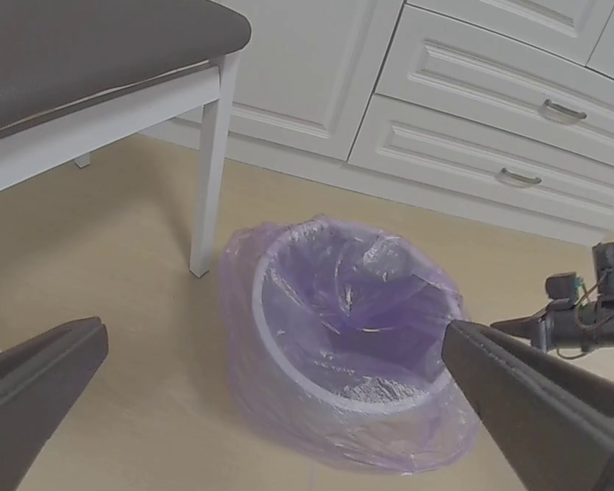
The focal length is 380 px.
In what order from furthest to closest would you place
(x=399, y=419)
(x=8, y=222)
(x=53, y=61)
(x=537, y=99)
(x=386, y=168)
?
(x=386, y=168), (x=537, y=99), (x=8, y=222), (x=399, y=419), (x=53, y=61)

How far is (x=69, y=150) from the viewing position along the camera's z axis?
0.862 feet

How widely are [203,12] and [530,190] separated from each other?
0.835 meters

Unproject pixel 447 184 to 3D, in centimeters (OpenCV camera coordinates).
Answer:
(32.6, -12.9, 85.3)

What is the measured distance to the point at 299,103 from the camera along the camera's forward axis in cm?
73.0

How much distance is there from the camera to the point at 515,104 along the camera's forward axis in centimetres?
68.1

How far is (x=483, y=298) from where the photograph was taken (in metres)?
0.777

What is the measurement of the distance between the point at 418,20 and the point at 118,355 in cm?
73.1

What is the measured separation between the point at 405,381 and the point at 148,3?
1.464 feet

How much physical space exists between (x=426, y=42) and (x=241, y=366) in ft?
1.976

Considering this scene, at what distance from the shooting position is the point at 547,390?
6.2cm

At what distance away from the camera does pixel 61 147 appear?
25.4 cm

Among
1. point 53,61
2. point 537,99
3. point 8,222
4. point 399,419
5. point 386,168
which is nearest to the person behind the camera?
point 53,61

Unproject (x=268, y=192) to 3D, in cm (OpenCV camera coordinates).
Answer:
(-8.5, -11.6, 82.8)

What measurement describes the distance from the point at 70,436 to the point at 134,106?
43.0cm

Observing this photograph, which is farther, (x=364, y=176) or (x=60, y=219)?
(x=364, y=176)

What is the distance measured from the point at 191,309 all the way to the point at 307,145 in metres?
0.420

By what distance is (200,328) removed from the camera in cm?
58.9

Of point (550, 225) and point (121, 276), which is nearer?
point (121, 276)

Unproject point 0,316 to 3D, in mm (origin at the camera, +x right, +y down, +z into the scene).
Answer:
(-459, 137, 487)

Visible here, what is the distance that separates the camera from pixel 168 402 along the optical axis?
50.6 cm

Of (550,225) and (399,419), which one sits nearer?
(399,419)

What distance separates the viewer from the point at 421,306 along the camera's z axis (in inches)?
17.11
